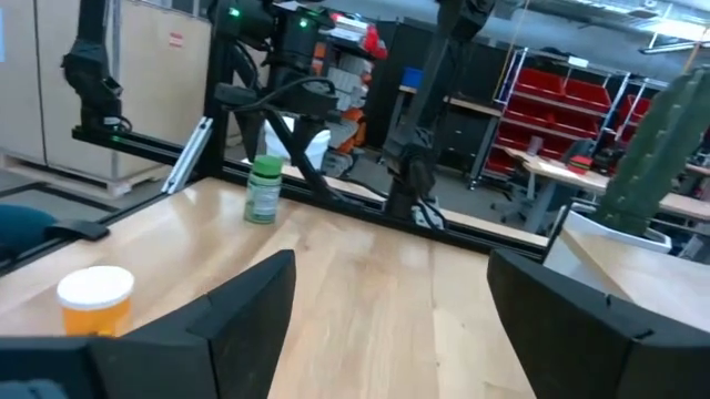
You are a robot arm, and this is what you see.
What's the horizontal offset of the white cap from the tool tip in this view? Left 20.1 cm
What side-to-side motion aligns the claw with the green-capped medicine bottle? Left 14.6 cm
In gripper-forward terms, how far away is the white cap from the tips? Approx. 12.4 cm
